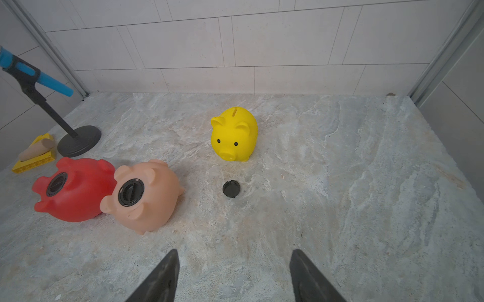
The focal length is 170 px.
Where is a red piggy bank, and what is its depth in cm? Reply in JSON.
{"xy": [73, 192], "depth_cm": 29.1}
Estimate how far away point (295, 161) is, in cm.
38.7
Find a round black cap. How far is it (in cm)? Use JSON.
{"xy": [231, 189], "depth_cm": 35.6}
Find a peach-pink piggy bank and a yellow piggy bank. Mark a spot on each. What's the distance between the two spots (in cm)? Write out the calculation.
Peach-pink piggy bank: at (142, 201), depth: about 26.2 cm
Yellow piggy bank: at (234, 133), depth: about 33.3 cm
Offset across the image: about 17.9 cm
Depth offset = 33.3 - 26.2 = 7.1 cm
Total distance = sqrt(offset across the image^2 + depth offset^2) = sqrt(17.9^2 + 7.1^2) = 19.3 cm
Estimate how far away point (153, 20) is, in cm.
48.2
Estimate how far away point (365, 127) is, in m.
0.427
